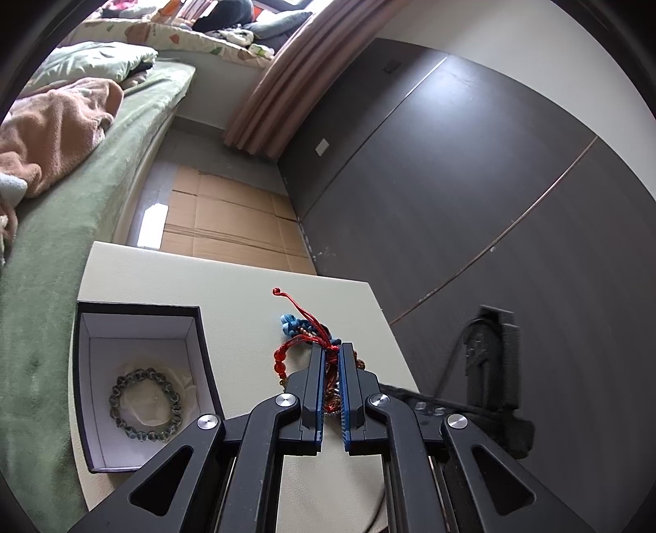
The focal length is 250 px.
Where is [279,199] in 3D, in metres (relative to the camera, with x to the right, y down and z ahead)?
(-0.293, -0.492, 1.379)

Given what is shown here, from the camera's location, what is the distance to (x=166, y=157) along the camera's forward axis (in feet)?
3.247

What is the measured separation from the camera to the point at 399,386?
35.1 centimetres

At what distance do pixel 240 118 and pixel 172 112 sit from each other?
489 mm

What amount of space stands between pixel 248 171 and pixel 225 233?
2.086 ft

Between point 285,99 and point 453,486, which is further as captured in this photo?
point 285,99

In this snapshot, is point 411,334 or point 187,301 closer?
point 187,301

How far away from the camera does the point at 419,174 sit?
80.7 cm

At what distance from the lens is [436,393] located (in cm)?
67.9

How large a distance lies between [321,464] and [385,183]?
3.103 feet

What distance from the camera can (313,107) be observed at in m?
1.364

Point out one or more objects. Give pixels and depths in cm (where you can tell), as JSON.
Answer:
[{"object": "red beaded cord bracelet", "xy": [286, 352]}, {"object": "open black box", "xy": [135, 381], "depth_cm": 15.1}, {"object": "dark wall", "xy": [471, 204], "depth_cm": 66.0}, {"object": "white table", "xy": [230, 295], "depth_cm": 27.7}, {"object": "green bed", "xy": [61, 229]}, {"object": "green bead bracelet", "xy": [146, 403]}]

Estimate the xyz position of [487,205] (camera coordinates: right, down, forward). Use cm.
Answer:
(46.8, -23.8, 61.9)

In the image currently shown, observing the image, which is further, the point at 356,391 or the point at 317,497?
the point at 317,497

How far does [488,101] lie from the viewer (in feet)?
1.907

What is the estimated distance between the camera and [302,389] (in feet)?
0.295

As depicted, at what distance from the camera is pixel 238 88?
3.703 feet

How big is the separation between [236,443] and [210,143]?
5.732 ft
